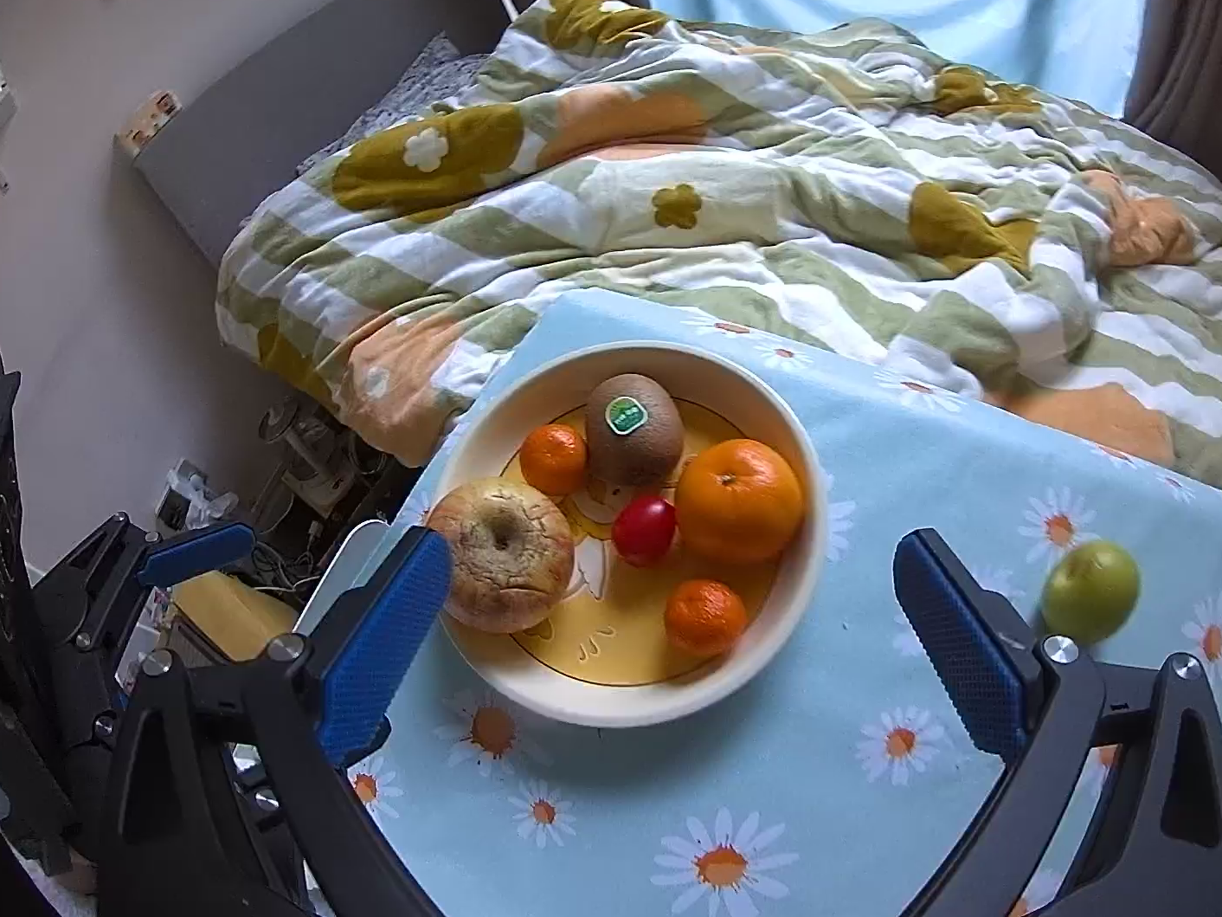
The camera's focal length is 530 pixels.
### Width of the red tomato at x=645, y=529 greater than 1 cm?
Yes

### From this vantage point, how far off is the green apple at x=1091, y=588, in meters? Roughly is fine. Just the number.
0.17

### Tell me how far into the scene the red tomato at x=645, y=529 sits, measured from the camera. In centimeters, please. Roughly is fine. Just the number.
24

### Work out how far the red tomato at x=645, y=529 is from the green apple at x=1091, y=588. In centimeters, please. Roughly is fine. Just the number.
21

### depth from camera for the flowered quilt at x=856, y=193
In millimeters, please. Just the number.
611

